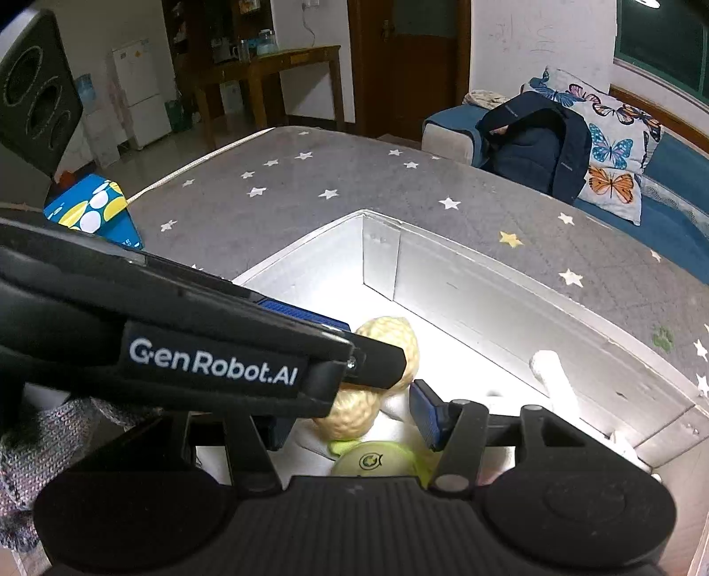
- Camera-wise, the spot at pixel (190, 112) or the spot at pixel (313, 98), which is closer?
Options: the spot at pixel (190, 112) | the spot at pixel (313, 98)
- the spot at pixel (313, 98)
- Does the spot at pixel (291, 325) fall at a range of less than 0.039 m from the camera?
Options: Yes | No
- No
- Estimate depth: the spot at pixel (243, 258).
Options: 0.09 m | 0.31 m | 0.17 m
- 0.31 m
- What's the depth to the spot at pixel (321, 62)?
Options: 4.07 m | 1.94 m | 1.34 m | 2.81 m
- 1.94 m
- Judging from the image, how far is the spot at pixel (192, 261) from the spot at pixel (291, 325)?
Options: 0.29 m | 0.61 m | 2.66 m | 1.28 m
- 0.29 m
- Estimate the camera's range to the spot at pixel (449, 93).
Options: 1.78 m | 3.51 m | 6.94 m | 13.72 m
- 1.78 m
- How far off is the spot at pixel (192, 261) from whoever took this picture?
Options: 0.17 m | 0.31 m
- 0.31 m
